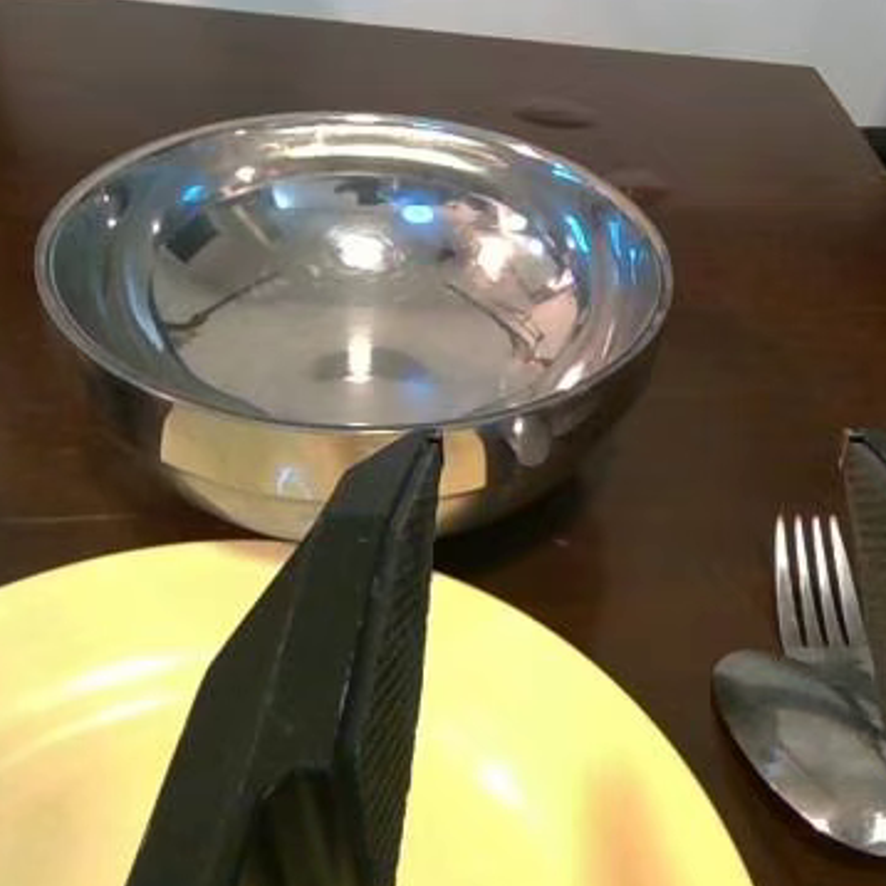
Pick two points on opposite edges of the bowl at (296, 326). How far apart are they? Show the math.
Actual size ≈ 13.9 cm
Endpoints: (55, 326), (659, 326)
Size in the image = 659 - 55 = 604 px
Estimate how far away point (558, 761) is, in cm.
20.4
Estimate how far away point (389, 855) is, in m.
0.078
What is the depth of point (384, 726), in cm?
7.7
